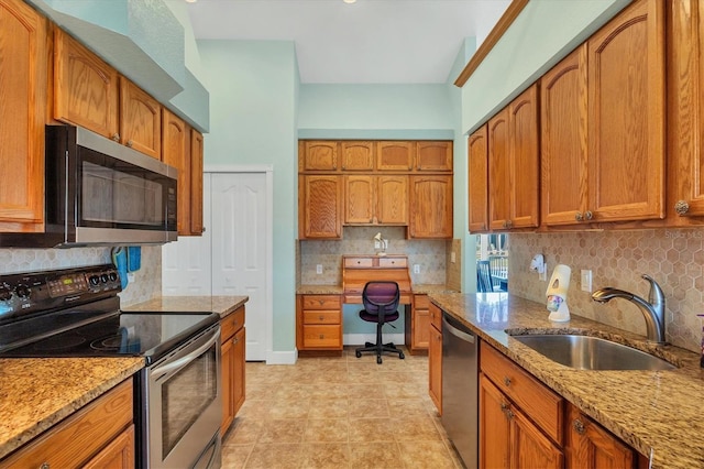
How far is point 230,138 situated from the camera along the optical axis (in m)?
3.81

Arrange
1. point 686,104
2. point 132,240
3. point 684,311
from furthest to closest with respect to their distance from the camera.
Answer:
point 132,240, point 684,311, point 686,104

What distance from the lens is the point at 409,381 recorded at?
11.0 ft

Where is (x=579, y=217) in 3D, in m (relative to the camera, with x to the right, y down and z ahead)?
(0.95, -0.07, 1.46)

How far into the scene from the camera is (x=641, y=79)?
1160mm

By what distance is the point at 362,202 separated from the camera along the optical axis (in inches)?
166

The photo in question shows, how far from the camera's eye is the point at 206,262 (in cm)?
385

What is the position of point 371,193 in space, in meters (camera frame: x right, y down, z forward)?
(0.23, -0.50, 4.21)

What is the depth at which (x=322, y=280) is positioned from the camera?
4.49 metres

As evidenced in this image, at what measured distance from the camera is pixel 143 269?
2.53 meters

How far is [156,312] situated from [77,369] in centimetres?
95

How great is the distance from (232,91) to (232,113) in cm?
24

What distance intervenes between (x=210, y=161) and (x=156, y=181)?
206cm

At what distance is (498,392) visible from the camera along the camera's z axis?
1.55 metres

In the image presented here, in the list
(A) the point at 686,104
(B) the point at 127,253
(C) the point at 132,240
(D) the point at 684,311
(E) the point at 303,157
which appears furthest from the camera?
(E) the point at 303,157

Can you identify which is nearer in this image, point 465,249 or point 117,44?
point 117,44

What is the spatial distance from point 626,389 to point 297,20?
3763mm

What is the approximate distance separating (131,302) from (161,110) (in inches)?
51.3

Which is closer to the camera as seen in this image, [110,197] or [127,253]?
[110,197]

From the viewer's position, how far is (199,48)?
3783 millimetres

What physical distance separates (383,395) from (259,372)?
1336mm

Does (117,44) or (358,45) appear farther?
(358,45)

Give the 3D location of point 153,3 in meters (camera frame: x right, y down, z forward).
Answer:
(-0.93, -1.08, 1.62)
